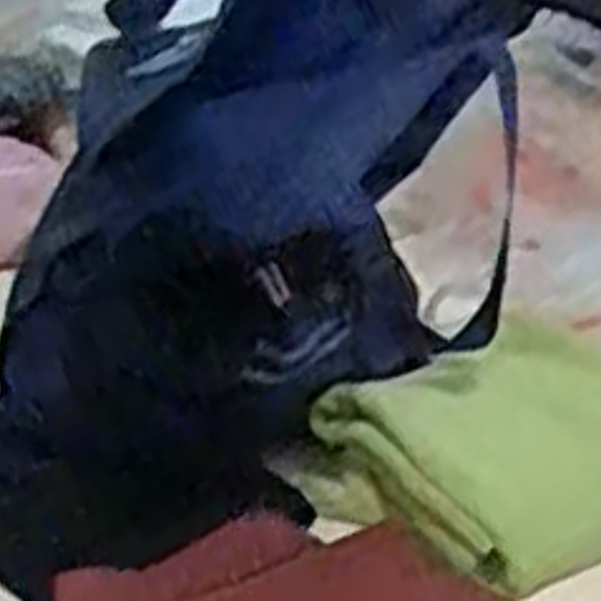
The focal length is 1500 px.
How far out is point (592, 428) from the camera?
35.99 inches

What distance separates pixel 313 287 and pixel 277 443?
10.4 cm

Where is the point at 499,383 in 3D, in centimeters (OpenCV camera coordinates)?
(12.2, 5.1, 92.4)

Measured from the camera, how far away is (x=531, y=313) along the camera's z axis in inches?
39.50

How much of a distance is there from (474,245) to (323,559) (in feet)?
1.434

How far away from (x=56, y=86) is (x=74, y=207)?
0.359 metres

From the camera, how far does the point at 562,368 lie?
0.955 metres

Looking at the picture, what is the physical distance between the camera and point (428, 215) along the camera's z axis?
3.820 feet

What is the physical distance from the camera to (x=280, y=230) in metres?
0.821

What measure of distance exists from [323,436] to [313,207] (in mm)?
149

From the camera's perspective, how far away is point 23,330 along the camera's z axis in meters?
0.940

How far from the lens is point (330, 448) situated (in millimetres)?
893

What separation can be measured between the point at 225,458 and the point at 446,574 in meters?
0.161

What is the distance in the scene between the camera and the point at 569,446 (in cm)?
89.8

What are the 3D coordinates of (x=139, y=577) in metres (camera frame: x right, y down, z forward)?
(-0.086, 0.148, 0.794)

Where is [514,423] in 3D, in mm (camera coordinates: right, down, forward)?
(129, 74, 906)

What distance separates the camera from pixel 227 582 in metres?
0.797

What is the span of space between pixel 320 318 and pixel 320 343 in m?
0.018
